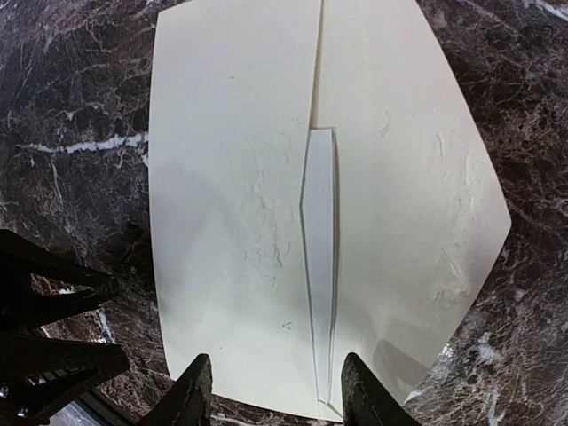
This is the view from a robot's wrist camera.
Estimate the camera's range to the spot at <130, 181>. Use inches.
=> 6.3 in
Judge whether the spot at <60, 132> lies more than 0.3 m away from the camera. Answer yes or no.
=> no
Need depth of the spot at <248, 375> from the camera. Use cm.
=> 14.5 cm
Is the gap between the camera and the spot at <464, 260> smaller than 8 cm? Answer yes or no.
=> no
